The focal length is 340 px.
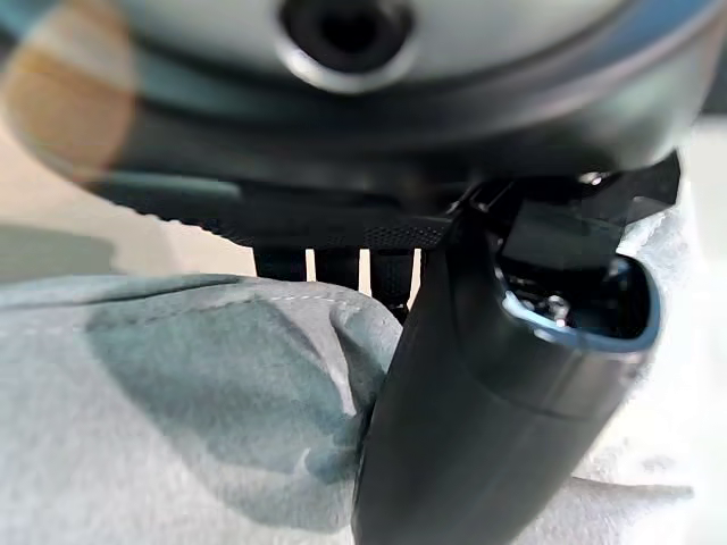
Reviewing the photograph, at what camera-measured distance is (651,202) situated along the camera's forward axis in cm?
6.5

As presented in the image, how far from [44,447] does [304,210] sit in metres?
0.086

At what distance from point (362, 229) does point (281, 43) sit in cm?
4.4

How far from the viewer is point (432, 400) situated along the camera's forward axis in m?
0.071

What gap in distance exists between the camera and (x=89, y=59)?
1.66 inches

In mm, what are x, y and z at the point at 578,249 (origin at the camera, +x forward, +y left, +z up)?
(63, -36, 7)

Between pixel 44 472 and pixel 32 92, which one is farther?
pixel 44 472

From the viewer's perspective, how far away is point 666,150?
5.2 cm

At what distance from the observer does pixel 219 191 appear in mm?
62

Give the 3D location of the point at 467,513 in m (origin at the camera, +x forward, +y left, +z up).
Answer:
(0.075, -0.019, -0.050)

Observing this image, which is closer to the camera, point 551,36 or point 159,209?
point 551,36

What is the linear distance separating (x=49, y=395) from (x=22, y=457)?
0.014 metres

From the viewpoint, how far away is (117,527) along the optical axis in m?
0.084

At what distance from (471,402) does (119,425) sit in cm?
9.0

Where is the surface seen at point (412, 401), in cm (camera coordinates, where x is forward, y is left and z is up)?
(7.6, -0.7, -2.5)

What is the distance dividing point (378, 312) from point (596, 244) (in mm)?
56

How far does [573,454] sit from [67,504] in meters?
0.115

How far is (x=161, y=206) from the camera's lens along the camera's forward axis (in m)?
0.066

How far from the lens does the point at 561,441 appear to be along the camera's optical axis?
6.3cm

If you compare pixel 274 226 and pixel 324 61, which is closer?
pixel 324 61

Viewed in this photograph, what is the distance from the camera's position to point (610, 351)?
0.178 ft
